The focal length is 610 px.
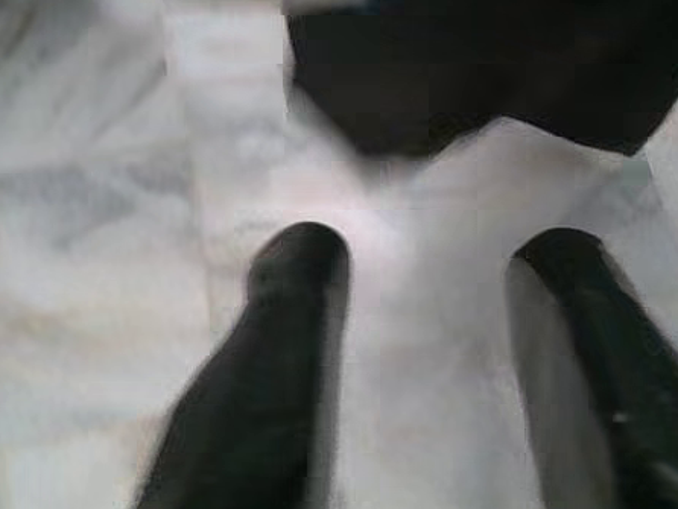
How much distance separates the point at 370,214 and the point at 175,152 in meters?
0.274

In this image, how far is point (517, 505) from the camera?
643 millimetres

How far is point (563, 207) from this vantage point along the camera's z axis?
75.7 cm

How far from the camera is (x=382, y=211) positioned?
2.508ft

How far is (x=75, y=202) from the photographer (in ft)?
2.639

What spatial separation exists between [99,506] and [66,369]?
6.27 inches

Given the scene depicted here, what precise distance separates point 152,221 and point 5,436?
29.5cm

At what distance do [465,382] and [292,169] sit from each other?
0.345 meters

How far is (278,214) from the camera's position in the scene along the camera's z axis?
2.540 feet

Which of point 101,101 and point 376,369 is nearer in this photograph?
point 376,369

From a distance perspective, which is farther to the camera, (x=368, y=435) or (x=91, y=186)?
(x=91, y=186)

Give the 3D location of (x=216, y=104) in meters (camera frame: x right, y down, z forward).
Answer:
(-0.165, -0.204, 0.833)

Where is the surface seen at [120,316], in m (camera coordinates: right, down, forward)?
(-0.260, 0.075, 0.748)

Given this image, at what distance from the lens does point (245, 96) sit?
0.833 m

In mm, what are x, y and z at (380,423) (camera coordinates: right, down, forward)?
(48, 189, 681)

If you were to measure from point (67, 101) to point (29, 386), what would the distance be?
0.387 meters

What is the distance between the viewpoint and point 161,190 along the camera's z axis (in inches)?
31.42

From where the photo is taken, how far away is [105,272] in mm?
768

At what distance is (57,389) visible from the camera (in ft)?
2.385

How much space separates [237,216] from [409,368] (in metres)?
0.287
